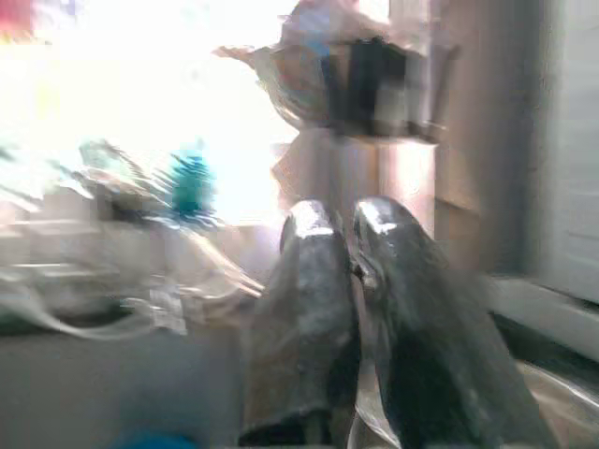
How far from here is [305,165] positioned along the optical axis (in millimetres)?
465

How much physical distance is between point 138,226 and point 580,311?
59.7 centimetres

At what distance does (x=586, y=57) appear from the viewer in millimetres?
445

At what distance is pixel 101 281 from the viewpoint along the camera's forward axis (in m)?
0.510

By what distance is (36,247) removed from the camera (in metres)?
0.521

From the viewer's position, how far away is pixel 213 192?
41.4 cm

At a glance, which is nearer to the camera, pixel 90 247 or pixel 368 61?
pixel 368 61

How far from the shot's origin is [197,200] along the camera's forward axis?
41.1cm

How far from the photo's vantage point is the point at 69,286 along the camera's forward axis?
1.625 feet

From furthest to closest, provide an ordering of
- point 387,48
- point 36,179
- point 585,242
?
point 36,179 → point 585,242 → point 387,48

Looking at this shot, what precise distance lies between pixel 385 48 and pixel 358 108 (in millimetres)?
62

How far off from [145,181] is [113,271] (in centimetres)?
13.4

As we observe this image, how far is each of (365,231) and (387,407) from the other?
0.034 m

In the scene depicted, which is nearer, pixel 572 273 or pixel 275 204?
pixel 572 273

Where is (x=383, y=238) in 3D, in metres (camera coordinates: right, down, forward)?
(0.016, 0.004, 0.071)

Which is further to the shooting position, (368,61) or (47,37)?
(47,37)

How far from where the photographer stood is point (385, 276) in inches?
2.58

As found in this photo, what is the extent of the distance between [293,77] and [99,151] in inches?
11.16

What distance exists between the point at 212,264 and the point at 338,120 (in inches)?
11.40

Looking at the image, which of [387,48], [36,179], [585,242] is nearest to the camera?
[387,48]

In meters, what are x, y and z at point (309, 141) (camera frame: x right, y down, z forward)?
(0.011, -0.094, 0.466)

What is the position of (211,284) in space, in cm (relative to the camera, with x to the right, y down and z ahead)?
(-13.5, 10.4, 56.1)

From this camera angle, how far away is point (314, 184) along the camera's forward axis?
463 mm
